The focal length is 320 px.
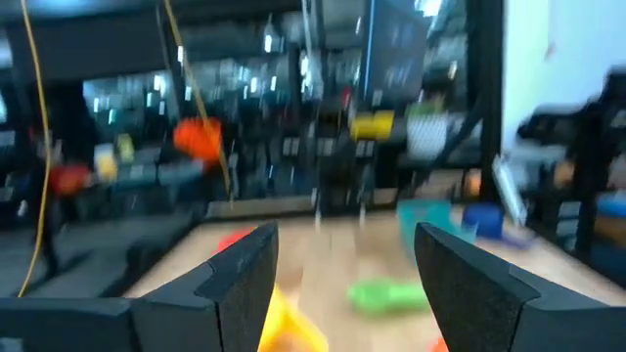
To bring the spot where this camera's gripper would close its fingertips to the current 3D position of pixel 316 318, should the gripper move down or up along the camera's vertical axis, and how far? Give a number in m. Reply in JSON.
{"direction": "down", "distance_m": 0.163}

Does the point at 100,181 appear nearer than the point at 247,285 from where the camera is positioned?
No

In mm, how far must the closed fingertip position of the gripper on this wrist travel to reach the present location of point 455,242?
36

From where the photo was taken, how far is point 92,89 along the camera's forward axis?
2.693 meters

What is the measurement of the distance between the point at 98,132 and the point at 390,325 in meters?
3.142

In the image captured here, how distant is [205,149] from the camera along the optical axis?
8.647ft

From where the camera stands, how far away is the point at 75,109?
2635mm

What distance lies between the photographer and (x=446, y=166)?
1078 millimetres

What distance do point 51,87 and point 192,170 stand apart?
138.0 cm

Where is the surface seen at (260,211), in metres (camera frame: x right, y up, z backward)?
(-0.143, -0.084, -0.825)

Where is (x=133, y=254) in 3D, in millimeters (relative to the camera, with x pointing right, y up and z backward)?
(-376, -156, -649)

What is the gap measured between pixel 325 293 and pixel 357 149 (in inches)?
11.99

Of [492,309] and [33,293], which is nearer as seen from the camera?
[492,309]

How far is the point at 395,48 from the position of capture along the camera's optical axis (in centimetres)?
114.8

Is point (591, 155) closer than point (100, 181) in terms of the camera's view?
Yes

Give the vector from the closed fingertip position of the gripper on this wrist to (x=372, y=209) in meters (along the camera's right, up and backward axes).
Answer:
(0.127, -0.055, -0.664)

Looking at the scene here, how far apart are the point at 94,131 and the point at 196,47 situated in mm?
1164

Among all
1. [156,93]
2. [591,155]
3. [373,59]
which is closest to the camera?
[591,155]

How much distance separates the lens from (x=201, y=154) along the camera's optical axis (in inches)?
101.99

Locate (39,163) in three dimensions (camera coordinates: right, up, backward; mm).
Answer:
(-2064, 117, -2340)

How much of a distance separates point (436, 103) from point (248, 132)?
224.3cm

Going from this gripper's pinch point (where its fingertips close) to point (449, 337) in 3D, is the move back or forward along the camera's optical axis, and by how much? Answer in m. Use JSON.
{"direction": "back", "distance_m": 0.026}

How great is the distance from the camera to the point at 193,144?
2.620m

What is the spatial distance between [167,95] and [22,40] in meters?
0.972

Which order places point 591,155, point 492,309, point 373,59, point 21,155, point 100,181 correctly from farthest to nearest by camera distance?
point 21,155, point 100,181, point 373,59, point 591,155, point 492,309

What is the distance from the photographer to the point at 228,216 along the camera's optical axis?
82.0cm

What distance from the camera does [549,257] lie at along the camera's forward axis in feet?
1.656
